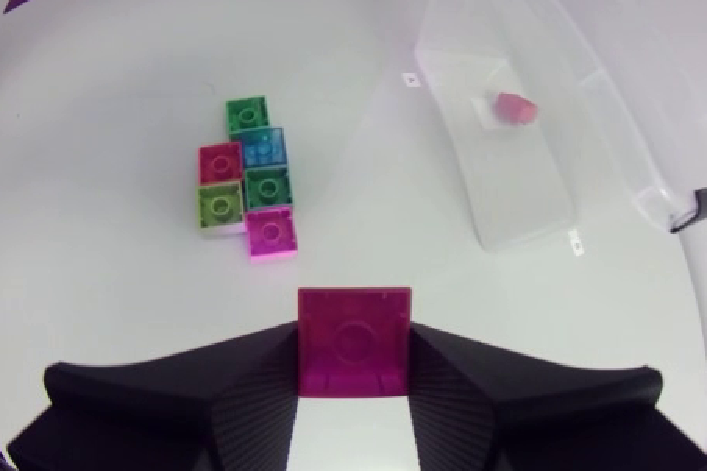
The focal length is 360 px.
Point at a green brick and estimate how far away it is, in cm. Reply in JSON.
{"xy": [267, 181], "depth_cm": 23.8}
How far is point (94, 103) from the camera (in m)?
0.246
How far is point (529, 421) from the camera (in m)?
0.039
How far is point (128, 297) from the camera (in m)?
0.211
